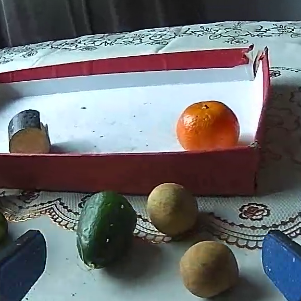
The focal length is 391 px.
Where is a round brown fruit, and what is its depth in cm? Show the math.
Pixel: (208, 268)
Edges: (182, 282), (234, 256)
Apparent size = √((234 - 182)² + (282 - 256)²) = 58 px
True size ≈ 2.6 cm
Distance = focal length · true size / apparent size = 391 · 2.6 / 58 = 17.5 cm
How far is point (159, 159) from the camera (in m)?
0.231
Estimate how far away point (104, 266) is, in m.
0.201
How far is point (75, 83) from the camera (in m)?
0.435
